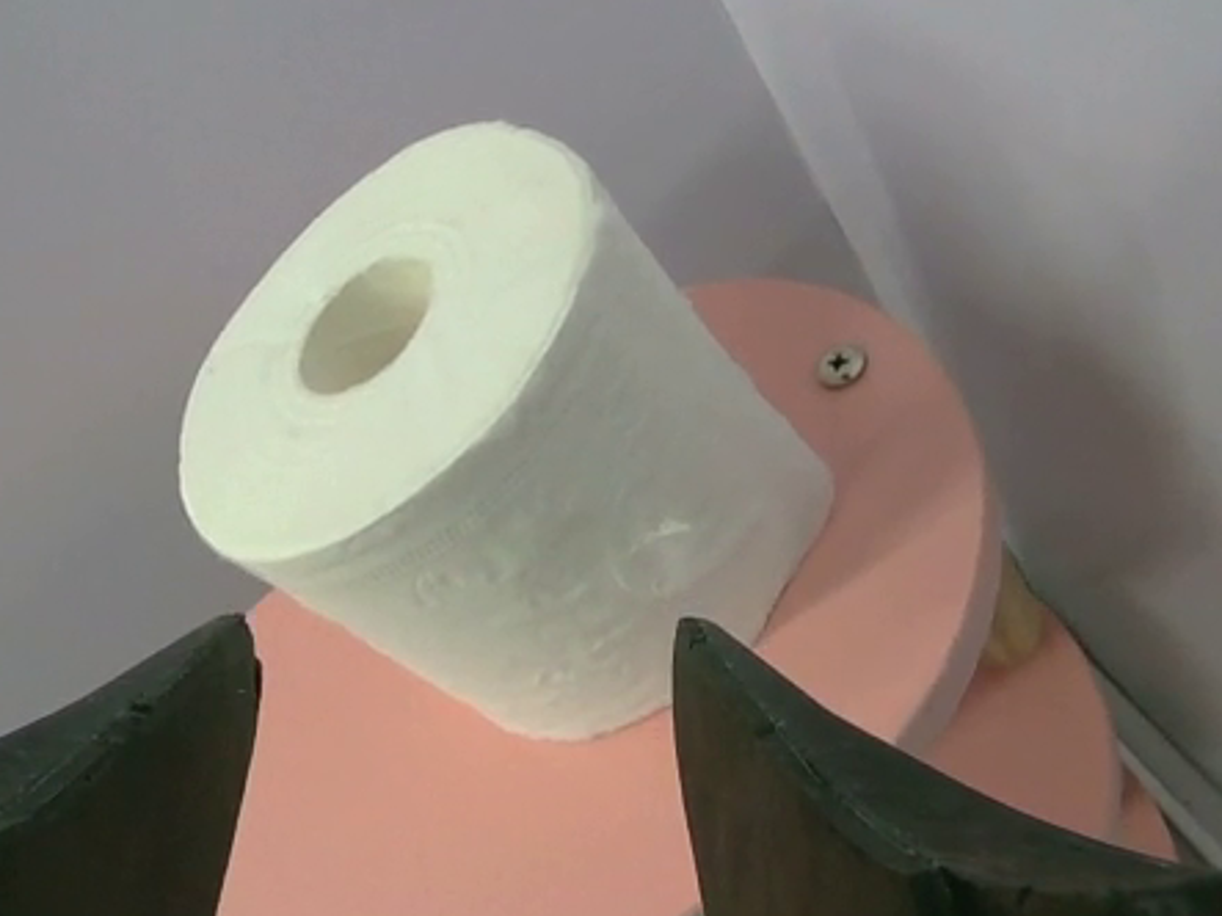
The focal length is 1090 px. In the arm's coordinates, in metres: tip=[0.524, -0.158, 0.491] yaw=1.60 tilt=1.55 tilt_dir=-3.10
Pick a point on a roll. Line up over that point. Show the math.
Roll: pixel (473, 434)
Going straight down, the gripper lands at: (791, 885)
Offset right in the image: about -0.007 m
Offset up in the image: about 0.049 m
Image right, in the arm's axes = (cos(yaw), sin(yaw)) = (cos(1.60), sin(1.60)) = (-0.029, 1.000)
Image up, in the arm's axes = (-sin(yaw), cos(yaw)) = (-1.000, -0.029)
Move = offset right * image right + offset up * image up = -0.007 * (-0.029, 1.000) + 0.049 * (-1.000, -0.029) = (-0.049, -0.008) m
Goal = tip + move = (0.524, -0.158) + (-0.049, -0.008) = (0.475, -0.166) m
Distance to move = sqrt((-0.049)^2 + (-0.008)^2) = 0.050 m
Lined up already (within 0.02 m)? 0.050 >= 0.02, so no
